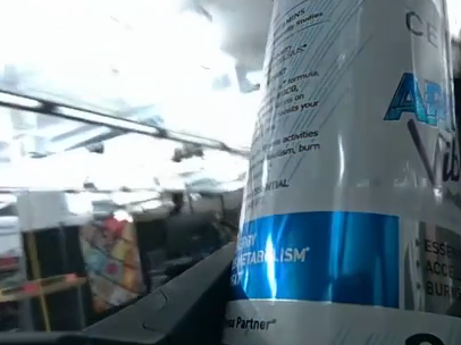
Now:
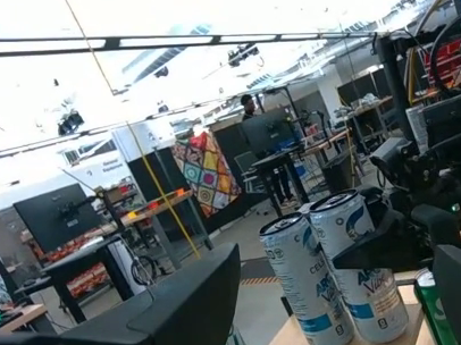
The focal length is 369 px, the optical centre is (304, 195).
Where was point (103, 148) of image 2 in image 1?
[3, 210]
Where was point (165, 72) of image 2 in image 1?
[100, 149]
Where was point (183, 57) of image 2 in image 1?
[124, 140]
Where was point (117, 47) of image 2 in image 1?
[50, 112]
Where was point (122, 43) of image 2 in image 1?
[58, 110]
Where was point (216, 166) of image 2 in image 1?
[125, 256]
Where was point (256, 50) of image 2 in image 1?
[200, 152]
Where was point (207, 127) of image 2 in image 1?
[131, 215]
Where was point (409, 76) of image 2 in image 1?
hidden
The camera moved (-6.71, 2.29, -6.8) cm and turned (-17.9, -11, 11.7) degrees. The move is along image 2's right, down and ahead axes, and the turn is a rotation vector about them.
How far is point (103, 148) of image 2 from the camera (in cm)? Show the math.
In image 1: (3, 210)
Lens distortion: small
With the camera's turn undone = (3, 210) rotated by (17.9, 11, -11.7) degrees = (100, 147)
Shift in x = 100 - 103 = -3 px, too small to triangulate
Depth by eye ~ 499.4 cm
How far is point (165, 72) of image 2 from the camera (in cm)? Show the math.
In image 1: (100, 149)
Lens distortion: small
With the camera's turn undone = (100, 149) rotated by (17.9, 11, -11.7) degrees = (157, 70)
Shift in x = 157 - 165 = -8 px, too small to triangulate
Depth by eye ~ 497.4 cm
